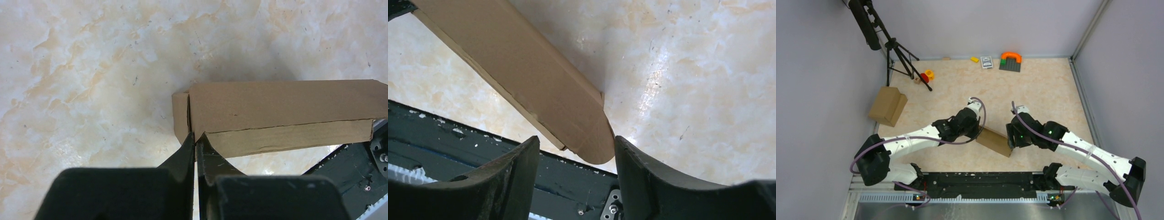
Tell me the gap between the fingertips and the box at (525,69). 6.4 centimeters
